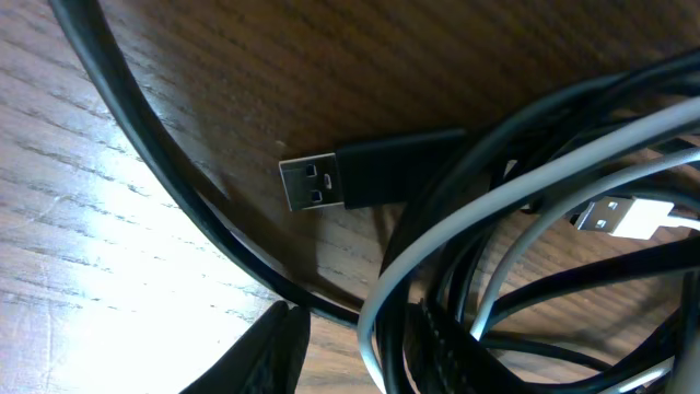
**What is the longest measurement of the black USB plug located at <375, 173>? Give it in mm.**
37 mm.

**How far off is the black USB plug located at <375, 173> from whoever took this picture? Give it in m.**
0.081 m.

